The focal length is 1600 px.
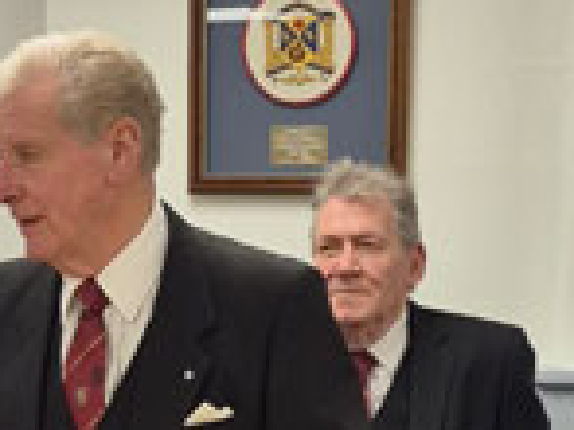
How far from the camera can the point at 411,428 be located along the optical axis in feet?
8.81

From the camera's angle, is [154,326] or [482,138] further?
[482,138]

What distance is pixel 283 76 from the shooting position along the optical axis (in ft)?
11.2

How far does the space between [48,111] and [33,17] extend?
1934 mm

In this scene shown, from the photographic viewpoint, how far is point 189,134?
3.48 m

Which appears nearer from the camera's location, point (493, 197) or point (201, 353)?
point (201, 353)

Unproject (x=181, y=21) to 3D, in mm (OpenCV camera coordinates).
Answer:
(-228, -417, 3511)

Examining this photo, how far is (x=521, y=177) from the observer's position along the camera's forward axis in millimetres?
3314

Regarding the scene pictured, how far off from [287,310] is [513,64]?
1.68 meters

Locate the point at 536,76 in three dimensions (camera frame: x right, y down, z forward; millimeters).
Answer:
(515, -284, 3309)

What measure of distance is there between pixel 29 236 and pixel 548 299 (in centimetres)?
177

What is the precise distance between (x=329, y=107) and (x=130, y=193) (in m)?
1.70

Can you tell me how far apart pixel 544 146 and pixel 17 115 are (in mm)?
1812

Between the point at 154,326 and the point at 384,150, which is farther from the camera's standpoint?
the point at 384,150

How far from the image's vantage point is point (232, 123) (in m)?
3.46

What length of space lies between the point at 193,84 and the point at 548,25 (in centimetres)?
77

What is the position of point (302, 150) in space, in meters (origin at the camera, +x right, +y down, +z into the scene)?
(0.03, -0.14, 3.42)

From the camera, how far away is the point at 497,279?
131 inches

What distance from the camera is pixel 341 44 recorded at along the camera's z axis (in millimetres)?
3395

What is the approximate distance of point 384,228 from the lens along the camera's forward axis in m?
2.74

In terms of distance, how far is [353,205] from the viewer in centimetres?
274
